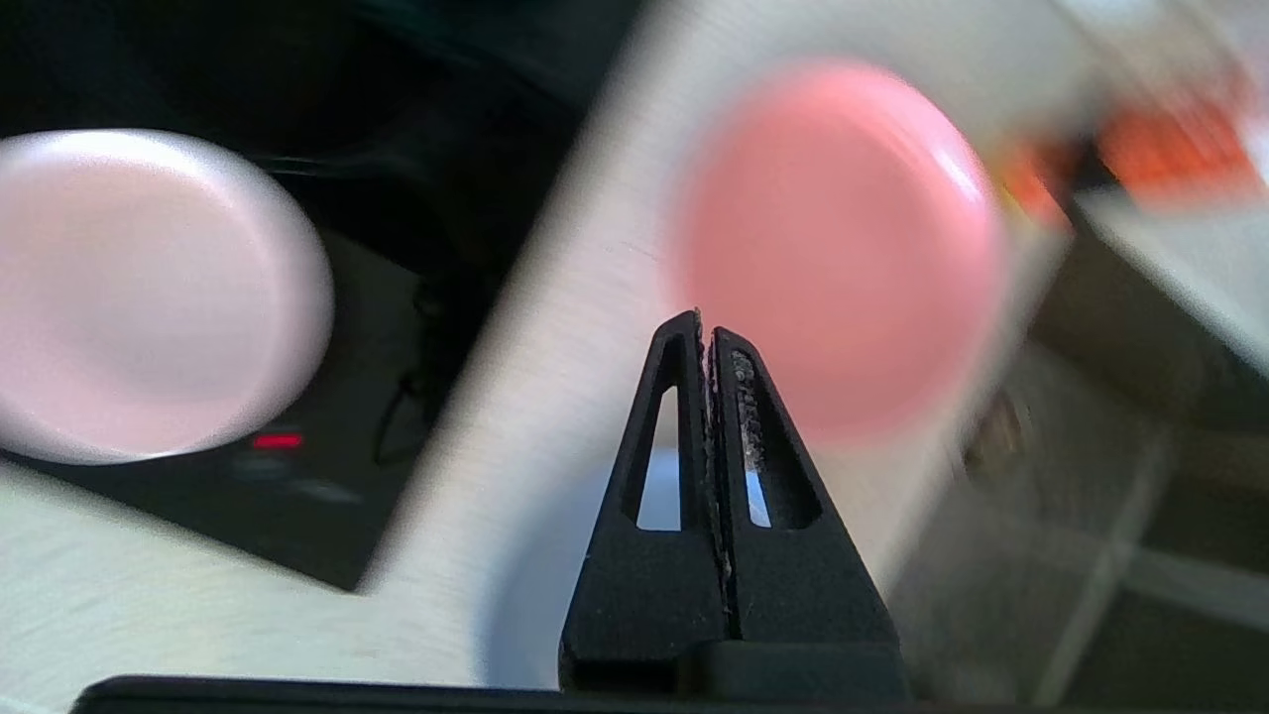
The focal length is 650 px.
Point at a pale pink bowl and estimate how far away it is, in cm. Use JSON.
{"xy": [844, 254], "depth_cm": 37.9}
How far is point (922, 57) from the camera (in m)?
0.383
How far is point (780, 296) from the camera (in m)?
0.369
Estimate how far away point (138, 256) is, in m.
0.295
